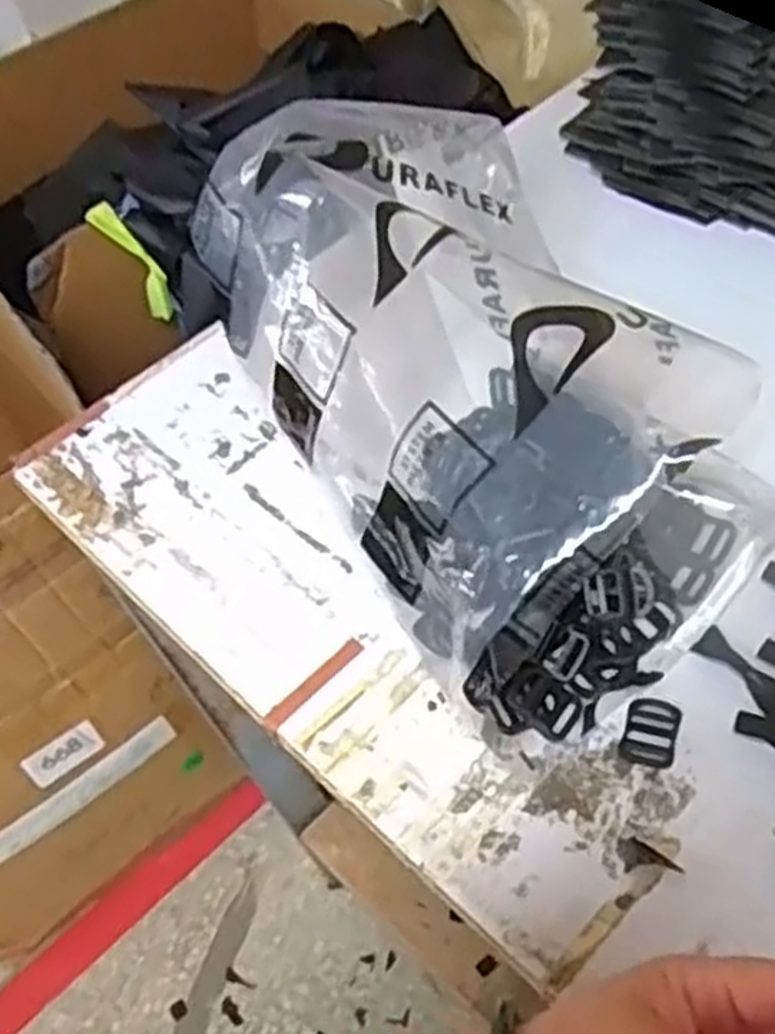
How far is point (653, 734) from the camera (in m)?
0.492
